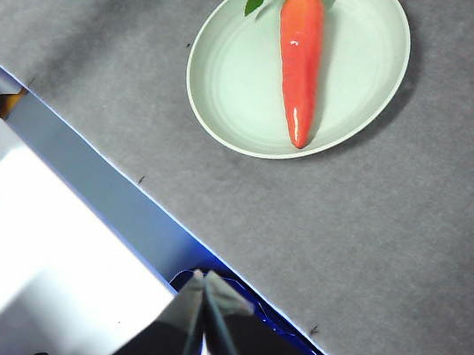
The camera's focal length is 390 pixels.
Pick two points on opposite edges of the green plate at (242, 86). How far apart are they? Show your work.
True size ≈ 19.6 cm
Edge pixels: (187, 78), (402, 78)
Size in pixels = 402 - 187 = 215 px
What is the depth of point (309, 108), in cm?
34.3
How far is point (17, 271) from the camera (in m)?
0.434
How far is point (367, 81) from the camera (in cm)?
34.9
